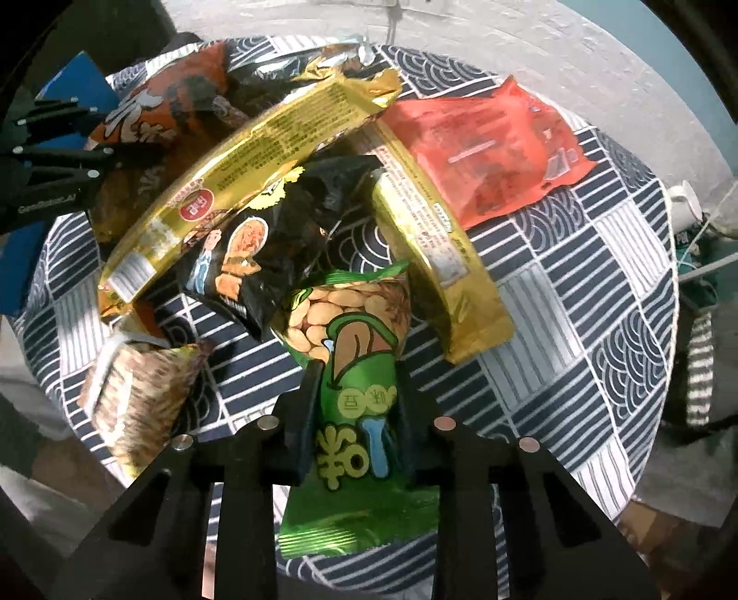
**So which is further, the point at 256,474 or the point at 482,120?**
the point at 482,120

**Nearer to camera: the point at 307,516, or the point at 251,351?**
the point at 307,516

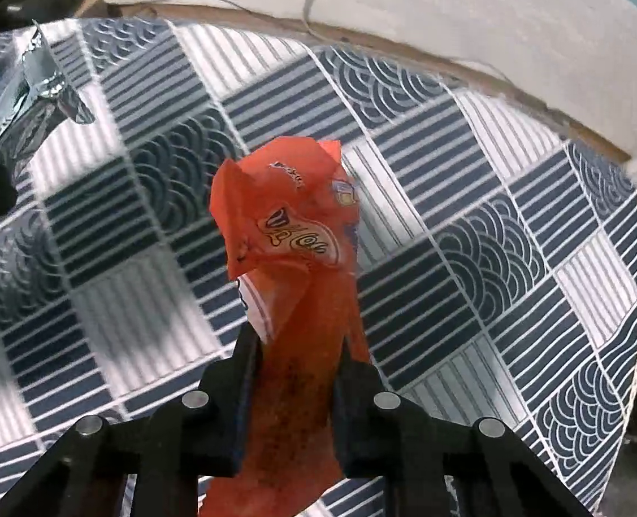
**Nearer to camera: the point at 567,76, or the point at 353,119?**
the point at 353,119

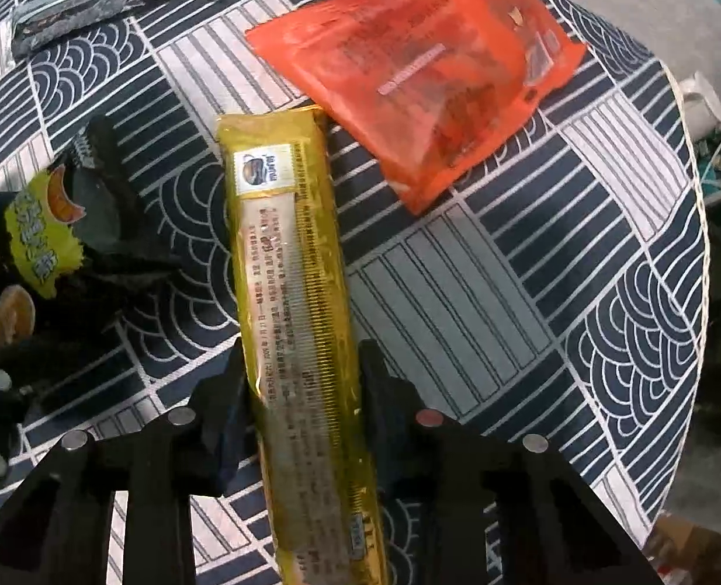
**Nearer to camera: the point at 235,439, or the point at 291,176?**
the point at 235,439

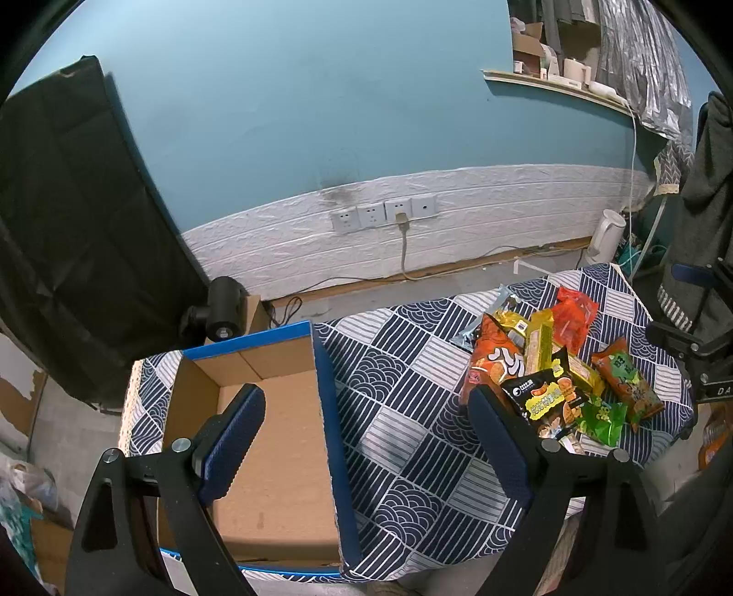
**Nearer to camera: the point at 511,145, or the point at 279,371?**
the point at 279,371

